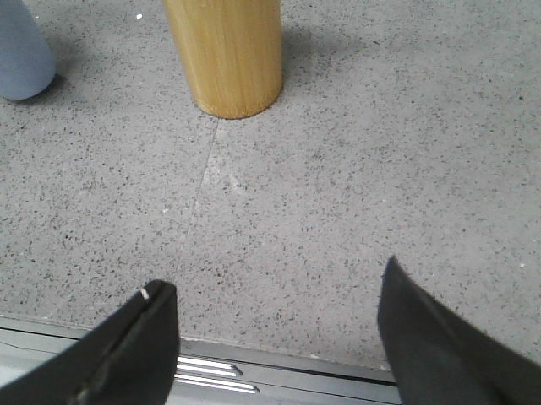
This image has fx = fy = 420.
<question>Tell me whether the bamboo cylinder is left or right of the end effector.</question>
<answer>left</answer>
<question>How far away does the bamboo cylinder sit from the point where this was shot?</question>
<answer>27.4 cm</answer>
<question>Given the wrist camera frame, should the end effector be moved up or down to point directly at the bamboo cylinder?</question>
<answer>up</answer>
